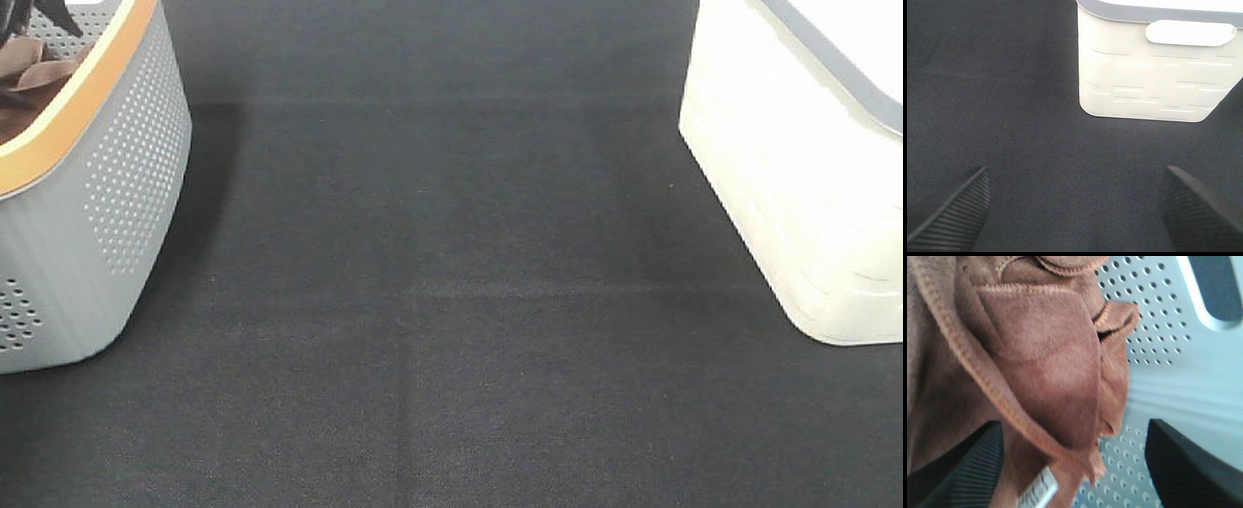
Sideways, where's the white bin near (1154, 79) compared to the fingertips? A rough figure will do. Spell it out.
eleven centimetres right
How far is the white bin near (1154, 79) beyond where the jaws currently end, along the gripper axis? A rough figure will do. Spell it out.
twenty-three centimetres
